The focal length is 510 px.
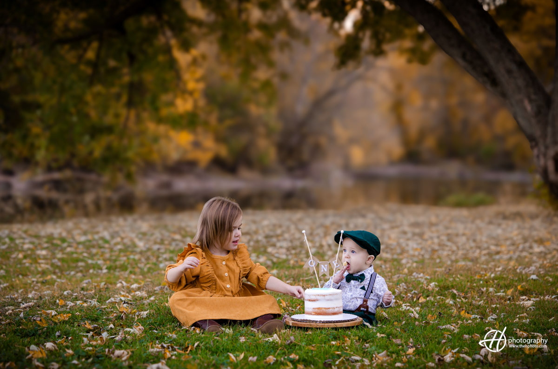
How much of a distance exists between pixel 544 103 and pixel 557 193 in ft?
11.6

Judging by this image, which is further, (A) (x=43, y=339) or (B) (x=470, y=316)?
(B) (x=470, y=316)

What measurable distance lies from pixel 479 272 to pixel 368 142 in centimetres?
5860

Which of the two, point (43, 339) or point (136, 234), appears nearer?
point (43, 339)

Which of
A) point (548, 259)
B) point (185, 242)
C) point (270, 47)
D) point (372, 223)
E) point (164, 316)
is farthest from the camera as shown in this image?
point (270, 47)

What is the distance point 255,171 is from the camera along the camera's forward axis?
53875 millimetres

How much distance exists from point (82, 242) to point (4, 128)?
14.8 metres

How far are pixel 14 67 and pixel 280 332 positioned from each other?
19857mm

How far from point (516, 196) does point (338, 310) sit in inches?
1253

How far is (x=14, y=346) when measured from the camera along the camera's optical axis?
5273 mm

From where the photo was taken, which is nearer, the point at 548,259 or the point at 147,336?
the point at 147,336

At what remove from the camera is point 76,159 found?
31.4m

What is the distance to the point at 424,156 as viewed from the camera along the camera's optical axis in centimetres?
7956

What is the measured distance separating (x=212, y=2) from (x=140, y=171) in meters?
28.0

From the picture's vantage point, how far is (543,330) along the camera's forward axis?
5.95 meters

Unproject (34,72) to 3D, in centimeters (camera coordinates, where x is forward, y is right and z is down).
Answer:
(2080, -1006, -459)

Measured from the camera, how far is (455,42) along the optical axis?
10625 mm

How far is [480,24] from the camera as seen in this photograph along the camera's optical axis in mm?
10078

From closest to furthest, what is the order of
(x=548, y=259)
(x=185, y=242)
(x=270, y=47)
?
(x=548, y=259) < (x=185, y=242) < (x=270, y=47)

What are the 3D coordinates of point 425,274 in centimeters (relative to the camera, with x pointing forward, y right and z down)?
(961, 278, 172)

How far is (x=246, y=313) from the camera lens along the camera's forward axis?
6.14 metres

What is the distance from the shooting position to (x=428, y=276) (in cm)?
937

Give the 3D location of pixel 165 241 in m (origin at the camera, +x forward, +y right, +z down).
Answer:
(14.77, -3.32, 1.66)
